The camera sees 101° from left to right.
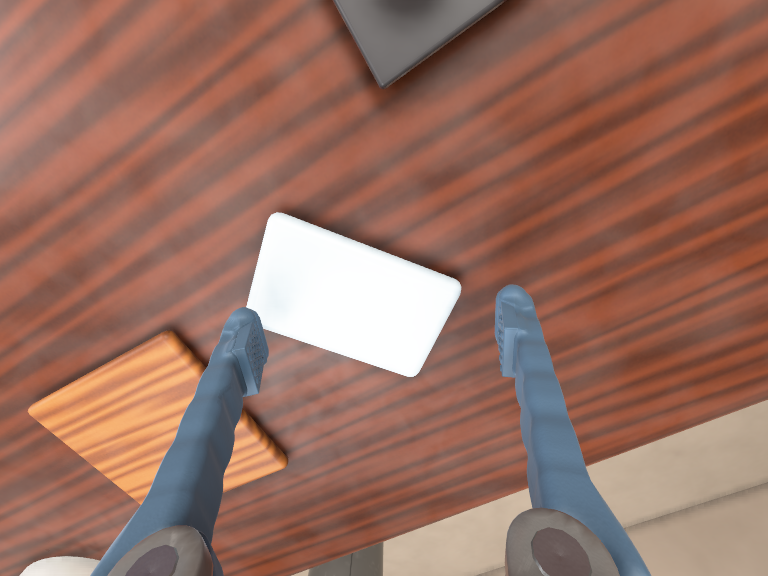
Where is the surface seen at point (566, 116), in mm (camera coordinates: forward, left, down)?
(163, -94, -88)

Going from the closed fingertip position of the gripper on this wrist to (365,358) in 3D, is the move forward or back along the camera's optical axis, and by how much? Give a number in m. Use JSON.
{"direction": "forward", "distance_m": 0.030}

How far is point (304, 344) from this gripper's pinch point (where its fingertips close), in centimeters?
6.9

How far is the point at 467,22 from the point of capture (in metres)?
0.140

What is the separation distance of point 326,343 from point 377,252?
0.221 feet

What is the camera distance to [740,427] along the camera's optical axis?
1194mm

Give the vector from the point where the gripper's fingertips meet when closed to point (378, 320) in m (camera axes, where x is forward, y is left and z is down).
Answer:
(0.019, 0.000, 0.001)

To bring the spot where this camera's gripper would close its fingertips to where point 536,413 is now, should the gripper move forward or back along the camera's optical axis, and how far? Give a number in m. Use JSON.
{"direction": "back", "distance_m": 0.083}

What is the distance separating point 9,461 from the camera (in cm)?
26.6

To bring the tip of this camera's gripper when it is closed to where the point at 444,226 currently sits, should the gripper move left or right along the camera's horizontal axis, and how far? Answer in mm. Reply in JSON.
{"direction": "right", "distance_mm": 39}

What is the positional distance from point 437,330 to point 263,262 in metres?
0.111

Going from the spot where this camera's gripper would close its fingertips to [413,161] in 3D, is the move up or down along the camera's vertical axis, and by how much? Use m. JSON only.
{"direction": "up", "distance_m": 0.087}

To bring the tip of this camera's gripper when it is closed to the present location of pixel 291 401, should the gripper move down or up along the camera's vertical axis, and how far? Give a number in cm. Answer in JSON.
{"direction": "down", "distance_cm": 6.6}

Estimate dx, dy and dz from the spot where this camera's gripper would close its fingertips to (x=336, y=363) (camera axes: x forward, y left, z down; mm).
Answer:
(48, 30, 35)

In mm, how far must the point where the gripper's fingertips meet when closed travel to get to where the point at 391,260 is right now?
36

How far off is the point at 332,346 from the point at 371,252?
0.066m

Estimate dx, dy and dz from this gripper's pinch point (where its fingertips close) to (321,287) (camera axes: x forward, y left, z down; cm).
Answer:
(1.1, 3.3, -1.9)

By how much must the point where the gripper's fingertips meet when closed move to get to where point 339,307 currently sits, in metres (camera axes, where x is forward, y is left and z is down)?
(0.016, 0.023, -0.007)

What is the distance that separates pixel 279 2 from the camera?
0.147m

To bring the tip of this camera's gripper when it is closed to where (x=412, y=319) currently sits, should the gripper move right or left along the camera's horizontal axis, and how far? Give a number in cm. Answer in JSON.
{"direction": "right", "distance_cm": 2.1}
